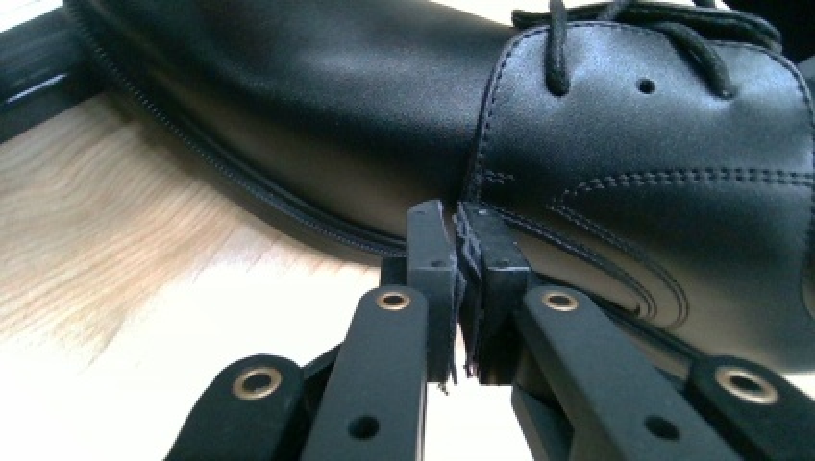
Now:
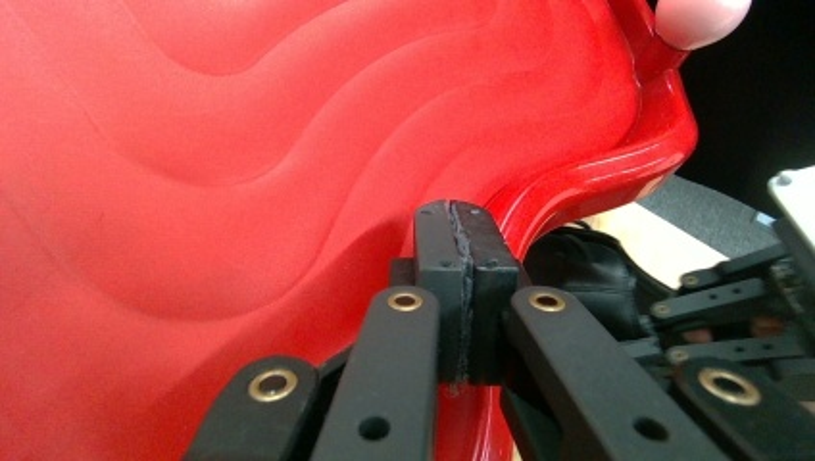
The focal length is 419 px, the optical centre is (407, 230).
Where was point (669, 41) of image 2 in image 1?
out of view
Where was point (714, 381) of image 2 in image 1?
on the gripper
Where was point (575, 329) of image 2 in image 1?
on the gripper
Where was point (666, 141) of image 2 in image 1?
out of view
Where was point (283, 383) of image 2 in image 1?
on the gripper
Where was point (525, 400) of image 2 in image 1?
on the gripper
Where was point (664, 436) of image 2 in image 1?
on the gripper
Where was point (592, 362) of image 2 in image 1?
on the gripper
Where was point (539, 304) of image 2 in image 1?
on the gripper
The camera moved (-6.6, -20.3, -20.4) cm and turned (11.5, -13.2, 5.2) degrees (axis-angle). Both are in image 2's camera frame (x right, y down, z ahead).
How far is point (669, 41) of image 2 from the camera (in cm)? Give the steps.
Match in image 1: out of view, so can't triangulate
Depth by eye ≈ 17.2 cm
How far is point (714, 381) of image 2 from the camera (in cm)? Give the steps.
Match in image 1: it moves with the camera, so can't triangulate
Depth by eye ≈ 5.5 cm
